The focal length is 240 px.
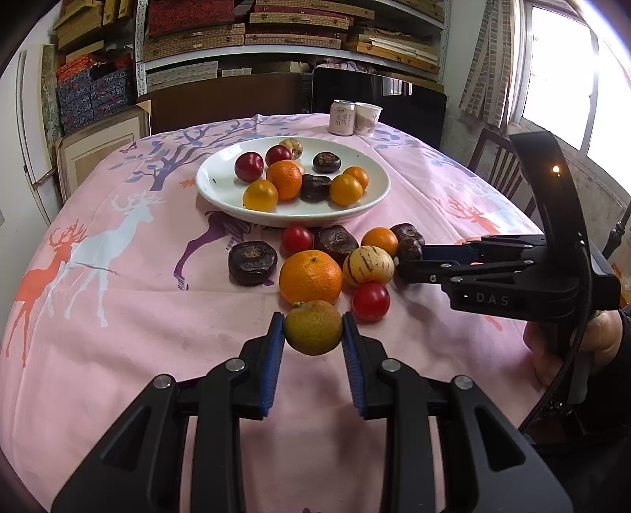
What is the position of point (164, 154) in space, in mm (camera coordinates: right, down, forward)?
(-326, -233, 428)

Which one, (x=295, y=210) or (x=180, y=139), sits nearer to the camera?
(x=295, y=210)

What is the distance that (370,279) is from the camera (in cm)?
17.8

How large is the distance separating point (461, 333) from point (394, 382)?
0.139 meters

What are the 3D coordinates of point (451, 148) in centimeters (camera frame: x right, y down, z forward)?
(102.4, -81.9, 143.4)

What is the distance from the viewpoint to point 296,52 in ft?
3.152

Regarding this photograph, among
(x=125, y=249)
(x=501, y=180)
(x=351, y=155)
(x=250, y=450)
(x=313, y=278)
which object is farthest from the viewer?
(x=501, y=180)

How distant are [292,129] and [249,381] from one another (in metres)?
0.613

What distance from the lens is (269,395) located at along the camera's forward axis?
0.072 metres

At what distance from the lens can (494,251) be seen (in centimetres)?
16.5

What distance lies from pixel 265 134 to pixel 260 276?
46.1 centimetres

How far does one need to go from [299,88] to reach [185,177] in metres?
1.098

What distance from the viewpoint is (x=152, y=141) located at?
0.494 metres

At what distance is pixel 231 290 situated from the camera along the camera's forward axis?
0.194 metres

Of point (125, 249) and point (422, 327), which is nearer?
point (422, 327)

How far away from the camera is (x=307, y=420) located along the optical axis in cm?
11.4

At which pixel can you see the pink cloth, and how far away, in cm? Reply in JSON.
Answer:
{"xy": [138, 316], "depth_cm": 15.8}

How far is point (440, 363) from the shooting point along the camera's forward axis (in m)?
0.148

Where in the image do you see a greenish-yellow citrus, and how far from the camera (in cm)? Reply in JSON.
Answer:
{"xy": [314, 326], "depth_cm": 10.8}
